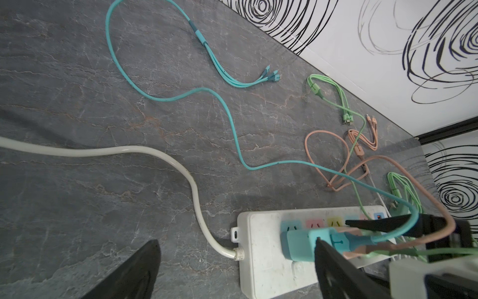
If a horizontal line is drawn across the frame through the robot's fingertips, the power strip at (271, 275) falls below it.
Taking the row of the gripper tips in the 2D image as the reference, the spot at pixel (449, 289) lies below it.
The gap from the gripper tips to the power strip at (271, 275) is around 110 mm.
